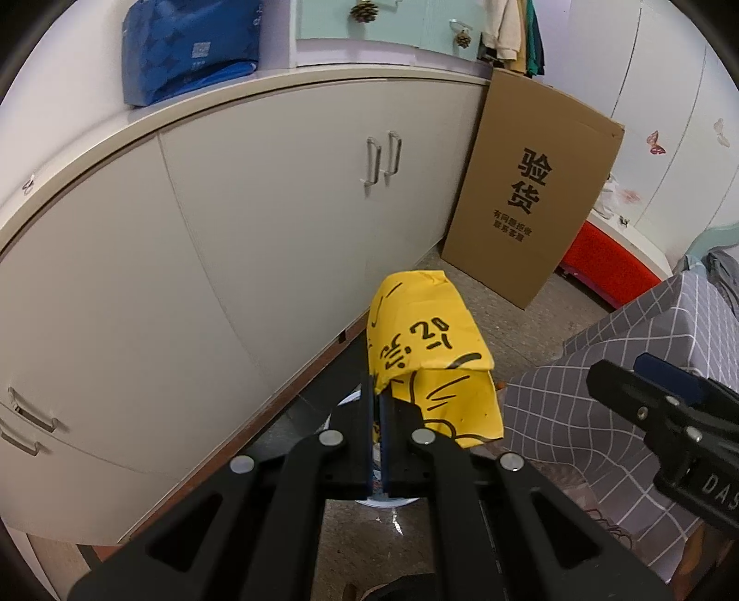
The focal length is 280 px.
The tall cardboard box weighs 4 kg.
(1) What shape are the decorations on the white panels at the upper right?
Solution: Butterfly-shaped
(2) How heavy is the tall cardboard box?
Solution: The tall cardboard box weighs 4 kg.
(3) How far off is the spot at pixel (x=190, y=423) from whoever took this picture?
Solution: It's about 46.5 cm away.
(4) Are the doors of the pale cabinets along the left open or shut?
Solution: Shut
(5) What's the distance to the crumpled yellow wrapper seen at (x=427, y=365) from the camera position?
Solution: Somewhere near 9.9 cm.
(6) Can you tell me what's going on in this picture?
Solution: A black gripper holds a crumpled piece of printed packaging above a round container on the floor of a room with curved pale cabinets, a large box and a checked cloth.
